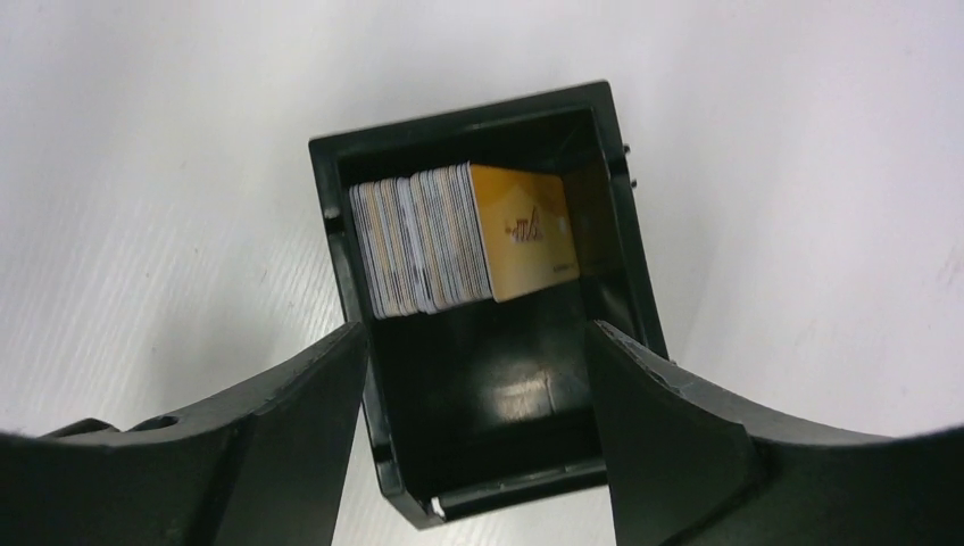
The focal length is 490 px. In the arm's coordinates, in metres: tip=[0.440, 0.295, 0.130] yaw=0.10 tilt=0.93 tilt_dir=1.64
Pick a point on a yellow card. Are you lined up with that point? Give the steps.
Yellow card: pixel (520, 198)
Going straight down, the gripper lands at: (466, 315)
Gap right in the image ≈ 0.021 m
Gap up in the image ≈ 0.053 m
Image right, in the arm's axes = (cos(yaw), sin(yaw)) = (cos(0.10), sin(0.10)) = (0.995, 0.100)
Image up, in the arm's axes = (-sin(yaw), cos(yaw)) = (-0.100, 0.995)
Move = gap right × image right + gap up × image up = 0.021 × (0.995, 0.100) + 0.053 × (-0.100, 0.995) = (0.016, 0.055) m
New position = tip + move = (0.440, 0.295) + (0.016, 0.055) = (0.456, 0.350) m
Length of the move = √(0.016² + 0.055²) = 0.057 m
Lined up (within 0.02 m)? 0.057 ≥ 0.02, so no
